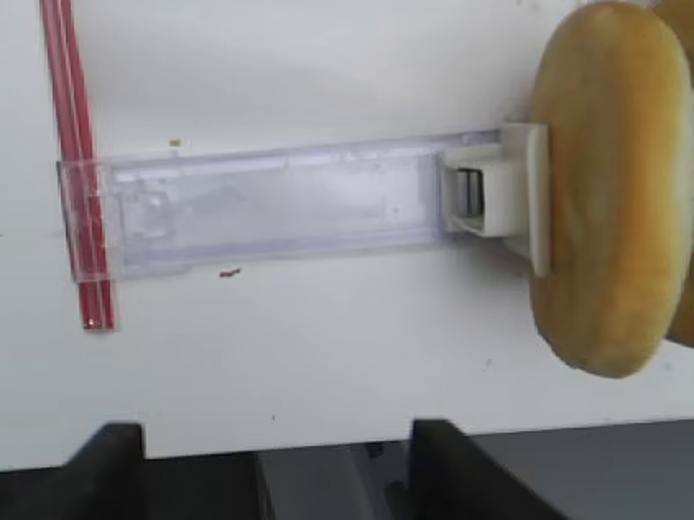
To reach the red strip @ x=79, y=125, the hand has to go left.
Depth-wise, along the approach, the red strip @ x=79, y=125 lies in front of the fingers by 0.155 meters.
